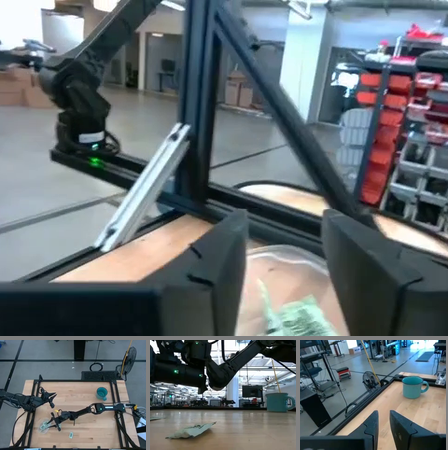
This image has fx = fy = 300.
Looking at this frame, should the TCP go left to align with the green sachet at 302,316?
Answer: No.
Give the along-axis distance from the fingertip plane to the green sachet at 302,316. Report lengths in metres.
Answer: 0.070 meters.
What up/down adjustment of the end effector, in its own frame, centers it on the green sachet at 302,316? Report lengths in metres.
Answer: Down 0.119 meters.
